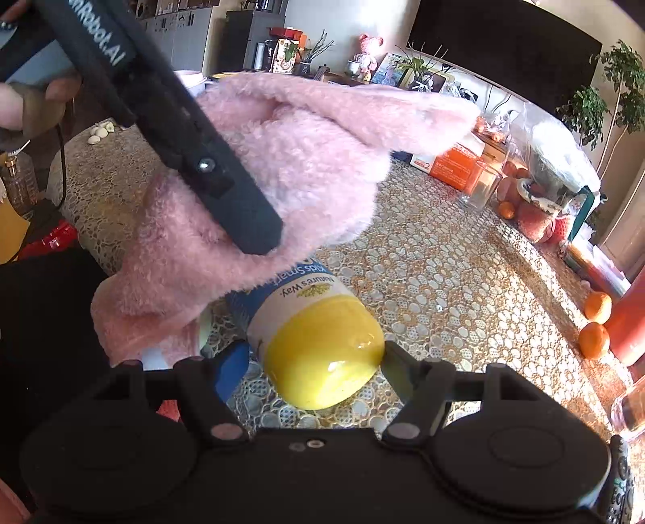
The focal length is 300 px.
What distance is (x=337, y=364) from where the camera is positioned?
0.11 meters

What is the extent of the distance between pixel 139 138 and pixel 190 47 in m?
3.21

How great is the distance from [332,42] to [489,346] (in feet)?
8.49

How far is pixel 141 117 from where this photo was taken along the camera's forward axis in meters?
0.06

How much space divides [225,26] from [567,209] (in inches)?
119.78

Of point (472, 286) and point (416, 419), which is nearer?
point (416, 419)

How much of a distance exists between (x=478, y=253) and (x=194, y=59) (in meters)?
3.46

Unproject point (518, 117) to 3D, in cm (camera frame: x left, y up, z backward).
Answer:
(-35.7, 27.7, -38.7)

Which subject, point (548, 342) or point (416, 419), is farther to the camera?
point (548, 342)

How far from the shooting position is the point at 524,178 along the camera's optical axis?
18.09 inches

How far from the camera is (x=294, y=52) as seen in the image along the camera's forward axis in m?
2.03

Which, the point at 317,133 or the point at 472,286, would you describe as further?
the point at 472,286

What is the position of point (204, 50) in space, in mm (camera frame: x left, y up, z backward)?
(1144, 2312, -2303)

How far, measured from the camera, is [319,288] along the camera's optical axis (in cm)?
12.8

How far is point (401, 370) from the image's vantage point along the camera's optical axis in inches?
4.16

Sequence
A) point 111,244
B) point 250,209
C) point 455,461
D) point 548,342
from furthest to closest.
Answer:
point 548,342, point 111,244, point 250,209, point 455,461

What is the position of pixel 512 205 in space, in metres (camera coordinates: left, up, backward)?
(-0.371, 0.131, -0.469)

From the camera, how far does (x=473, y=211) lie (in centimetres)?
45.1

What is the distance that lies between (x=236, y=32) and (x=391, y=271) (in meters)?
2.87

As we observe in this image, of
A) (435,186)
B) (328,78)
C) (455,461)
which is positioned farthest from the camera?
(328,78)

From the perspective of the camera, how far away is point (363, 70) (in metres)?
1.80

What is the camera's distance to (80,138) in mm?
377

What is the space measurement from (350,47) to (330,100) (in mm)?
2490
